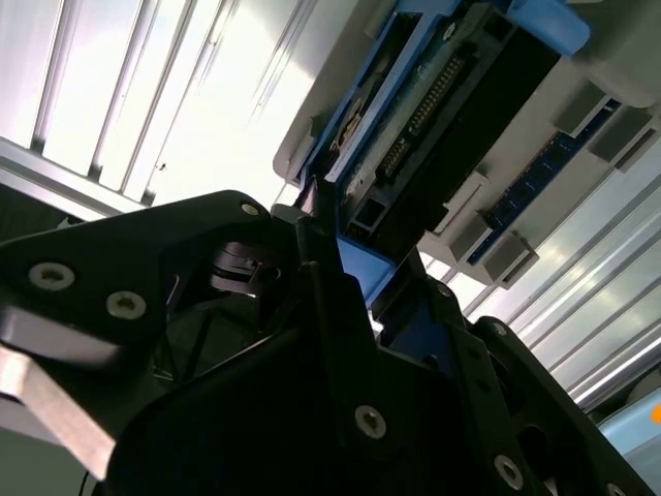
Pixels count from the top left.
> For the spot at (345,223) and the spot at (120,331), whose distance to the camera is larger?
the spot at (345,223)
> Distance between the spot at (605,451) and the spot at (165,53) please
11.2 in
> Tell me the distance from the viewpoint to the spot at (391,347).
5.0 in
